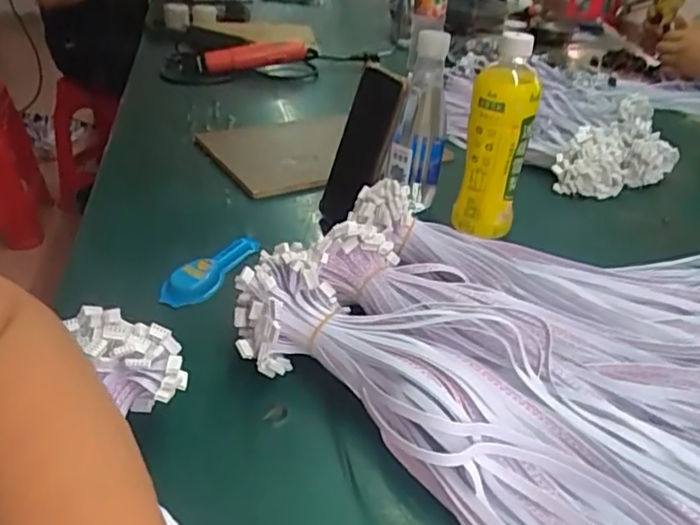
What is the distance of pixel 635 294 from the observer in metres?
0.539

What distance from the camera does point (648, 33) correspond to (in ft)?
3.931

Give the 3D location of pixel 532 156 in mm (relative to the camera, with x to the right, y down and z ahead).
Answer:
(250, -145, 837)

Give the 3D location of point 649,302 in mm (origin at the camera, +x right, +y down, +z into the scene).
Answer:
(257, 35, 524)

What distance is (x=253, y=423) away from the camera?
1.376ft

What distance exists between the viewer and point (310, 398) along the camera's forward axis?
439 millimetres

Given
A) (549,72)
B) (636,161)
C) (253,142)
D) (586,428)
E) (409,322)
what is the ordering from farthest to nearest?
(549,72)
(253,142)
(636,161)
(409,322)
(586,428)

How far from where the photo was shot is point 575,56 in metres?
1.519

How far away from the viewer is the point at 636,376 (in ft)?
1.425

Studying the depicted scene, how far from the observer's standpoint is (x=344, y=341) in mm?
436

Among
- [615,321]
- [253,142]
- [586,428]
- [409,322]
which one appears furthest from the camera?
[253,142]

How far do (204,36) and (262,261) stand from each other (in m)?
1.152

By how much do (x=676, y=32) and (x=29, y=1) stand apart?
1627 millimetres

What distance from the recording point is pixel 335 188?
0.716 meters

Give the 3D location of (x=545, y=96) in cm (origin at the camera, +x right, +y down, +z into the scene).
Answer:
(33.4, -28.5, 104.3)

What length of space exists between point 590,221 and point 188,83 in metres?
0.763

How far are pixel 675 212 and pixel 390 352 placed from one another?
1.706 ft

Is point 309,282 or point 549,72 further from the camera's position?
point 549,72

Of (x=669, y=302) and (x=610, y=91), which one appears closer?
(x=669, y=302)

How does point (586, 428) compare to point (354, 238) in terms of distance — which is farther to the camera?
point (354, 238)

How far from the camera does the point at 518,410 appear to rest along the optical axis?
0.395 m

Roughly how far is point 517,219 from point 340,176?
24.4cm

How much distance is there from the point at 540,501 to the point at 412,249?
274 mm
